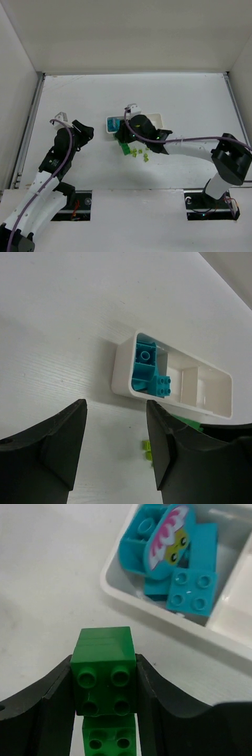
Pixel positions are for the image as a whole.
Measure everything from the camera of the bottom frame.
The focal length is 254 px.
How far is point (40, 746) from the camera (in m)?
0.07
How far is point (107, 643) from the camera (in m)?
0.14
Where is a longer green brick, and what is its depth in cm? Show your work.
Location: (109, 753)
Endpoints: (83, 747), (135, 746)
Apparent size = sqrt((135 - 83)^2 + (747 - 746)^2) = 52 px
Actual size ≈ 2.9 cm
Distance = focal length * actual size / apparent size = 254 * 2.9 / 52 = 14.2 cm
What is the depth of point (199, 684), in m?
0.22
